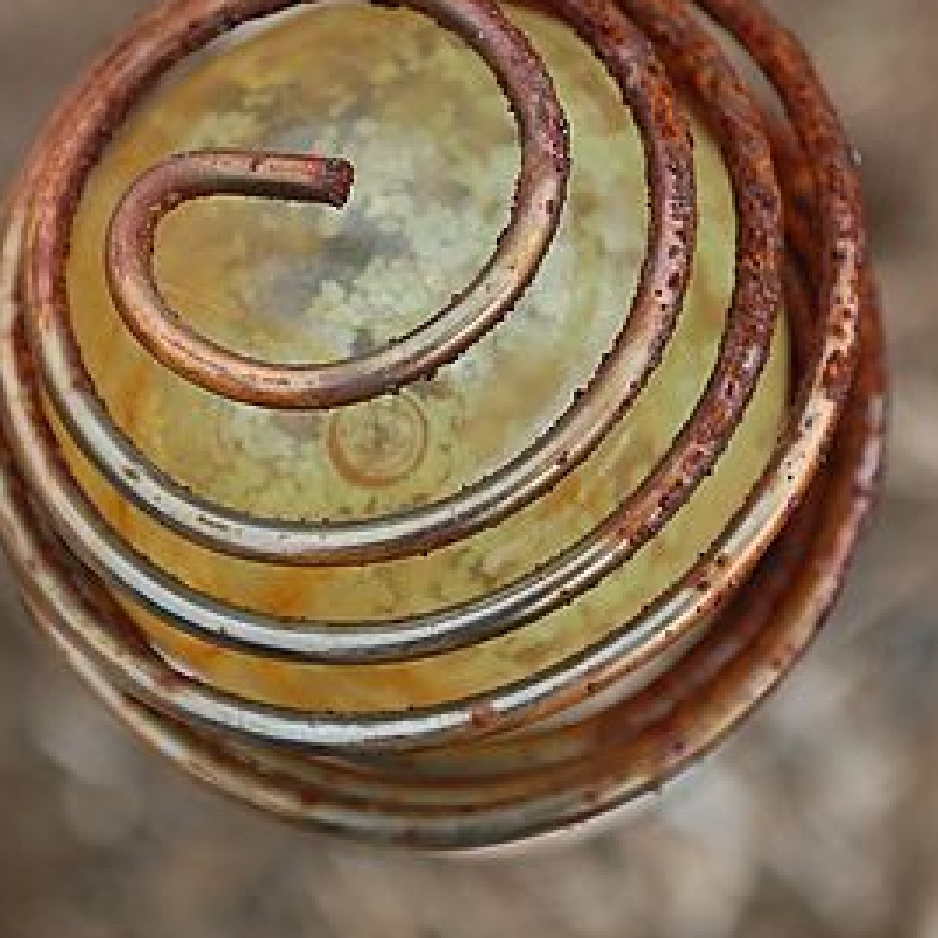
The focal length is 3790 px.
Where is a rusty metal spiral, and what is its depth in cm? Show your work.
Position in the image: (642, 656)
Edge pixels: (166, 754), (761, 12)
Span in the image = sqrt((761 - 166)**2 + (754 - 12)**2) = 951 px
Actual span ~ 7.0 cm
Distance = focal length * actual span / span in the image = 3790 * 7.0 / 951 = 27.9 cm
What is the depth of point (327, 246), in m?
0.271
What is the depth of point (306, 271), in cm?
27.1
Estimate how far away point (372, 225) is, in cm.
27.2
